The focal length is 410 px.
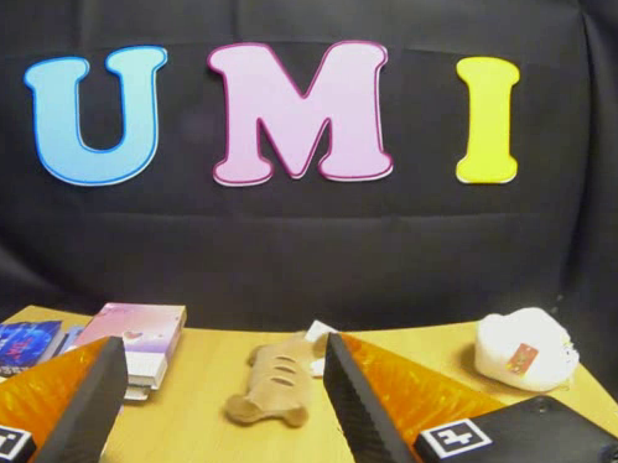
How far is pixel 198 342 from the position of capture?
74.4cm

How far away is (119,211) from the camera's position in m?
0.80

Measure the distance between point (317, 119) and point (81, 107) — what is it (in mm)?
505

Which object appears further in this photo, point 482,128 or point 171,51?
point 482,128

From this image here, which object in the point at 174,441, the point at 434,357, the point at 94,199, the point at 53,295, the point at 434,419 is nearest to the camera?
the point at 434,419

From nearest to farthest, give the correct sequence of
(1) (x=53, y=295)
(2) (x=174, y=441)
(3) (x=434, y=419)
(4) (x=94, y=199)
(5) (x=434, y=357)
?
(3) (x=434, y=419) < (2) (x=174, y=441) < (5) (x=434, y=357) < (4) (x=94, y=199) < (1) (x=53, y=295)

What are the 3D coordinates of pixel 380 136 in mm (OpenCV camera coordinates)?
(153, -218, 812)

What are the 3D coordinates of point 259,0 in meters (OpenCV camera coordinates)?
(-0.084, -0.542, 0.706)

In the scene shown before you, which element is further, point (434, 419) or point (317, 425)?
point (317, 425)

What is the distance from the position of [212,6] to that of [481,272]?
0.91m

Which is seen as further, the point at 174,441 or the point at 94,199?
the point at 94,199

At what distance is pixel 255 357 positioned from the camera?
2.051ft

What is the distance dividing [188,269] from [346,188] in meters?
0.38

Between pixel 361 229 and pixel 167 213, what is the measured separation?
0.40 meters

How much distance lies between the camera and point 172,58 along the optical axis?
71.8 cm

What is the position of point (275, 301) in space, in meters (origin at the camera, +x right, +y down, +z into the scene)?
(-0.068, 0.175, 0.872)

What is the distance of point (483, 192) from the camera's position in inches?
34.25

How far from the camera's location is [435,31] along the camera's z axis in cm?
76.6

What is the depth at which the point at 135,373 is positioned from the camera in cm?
48.9

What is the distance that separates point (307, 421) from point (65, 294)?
0.72 meters

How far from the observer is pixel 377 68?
2.528ft

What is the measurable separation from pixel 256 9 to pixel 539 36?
2.320 feet

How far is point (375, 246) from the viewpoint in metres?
0.86
